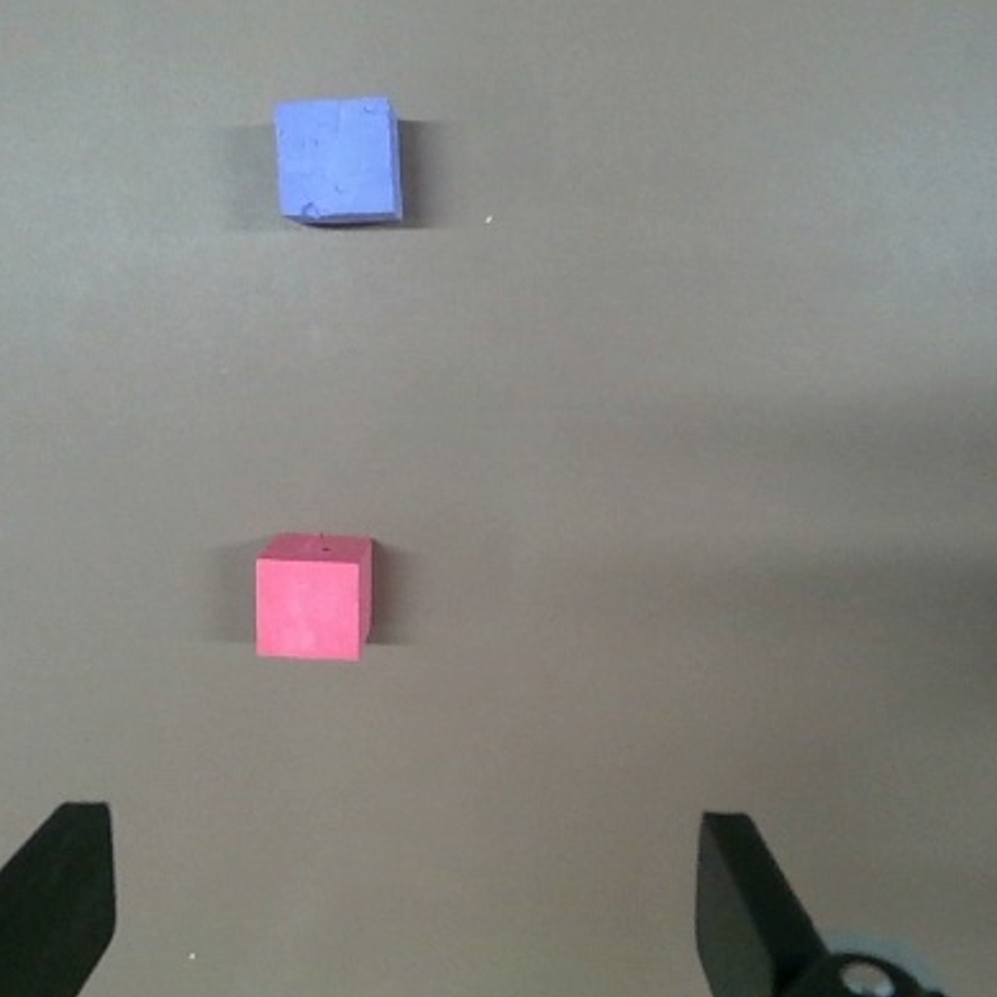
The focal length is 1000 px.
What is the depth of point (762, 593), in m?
0.628
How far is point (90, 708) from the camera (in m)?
0.650
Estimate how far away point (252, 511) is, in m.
0.623
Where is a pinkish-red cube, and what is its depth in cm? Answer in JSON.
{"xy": [313, 601], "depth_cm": 57.0}
